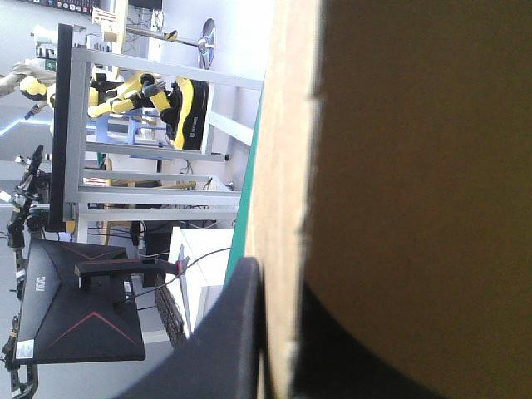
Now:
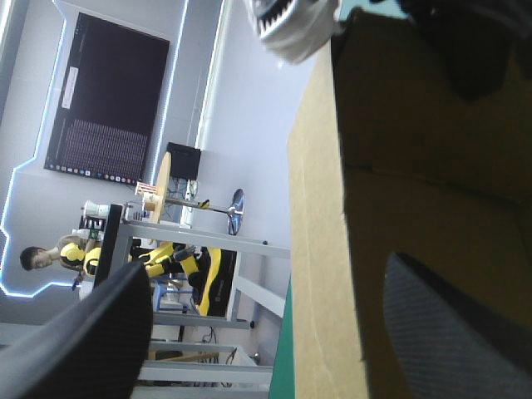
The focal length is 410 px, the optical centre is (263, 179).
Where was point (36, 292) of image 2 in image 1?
[4, 129]
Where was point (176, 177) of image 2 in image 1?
[139, 7]
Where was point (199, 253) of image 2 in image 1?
[169, 90]
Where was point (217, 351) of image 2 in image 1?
[194, 180]
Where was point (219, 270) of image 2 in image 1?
[191, 106]
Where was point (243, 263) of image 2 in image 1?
[216, 97]
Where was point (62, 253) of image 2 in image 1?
[21, 86]
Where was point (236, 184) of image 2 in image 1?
[206, 13]
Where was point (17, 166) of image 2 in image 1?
out of view
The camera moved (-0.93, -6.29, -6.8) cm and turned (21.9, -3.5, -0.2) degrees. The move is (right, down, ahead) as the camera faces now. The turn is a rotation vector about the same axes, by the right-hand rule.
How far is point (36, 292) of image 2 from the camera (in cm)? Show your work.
Match in image 1: (4, 129)
Lens distortion: small
Corrected for the turn = (4, 129) rotated by (-21.9, 3.5, 0.2) degrees = (32, 287)
Shift in y = 287 - 292 = -5 px, too small to triangulate
Depth by eye ≈ 507.4 cm
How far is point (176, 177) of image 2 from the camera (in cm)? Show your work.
Match in image 1: (139, 7)
Lens distortion: small
Corrected for the turn = (139, 7) rotated by (-21.9, 3.5, 0.2) degrees = (175, 174)
Shift in y = 174 - 177 = -3 px, too small to triangulate
Depth by eye ≈ 558.9 cm
